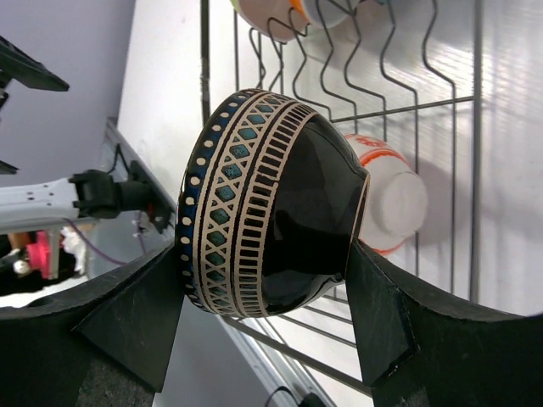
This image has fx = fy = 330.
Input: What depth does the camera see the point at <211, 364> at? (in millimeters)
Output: Roughly 56 mm from the viewpoint.
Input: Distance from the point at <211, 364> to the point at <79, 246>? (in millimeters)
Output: I get 1238 mm.
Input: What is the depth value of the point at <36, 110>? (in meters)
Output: That's 0.765 m.
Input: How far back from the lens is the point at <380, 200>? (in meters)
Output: Close to 0.229 m.
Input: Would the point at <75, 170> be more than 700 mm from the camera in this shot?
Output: Yep.
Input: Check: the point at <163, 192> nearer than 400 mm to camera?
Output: Nope.
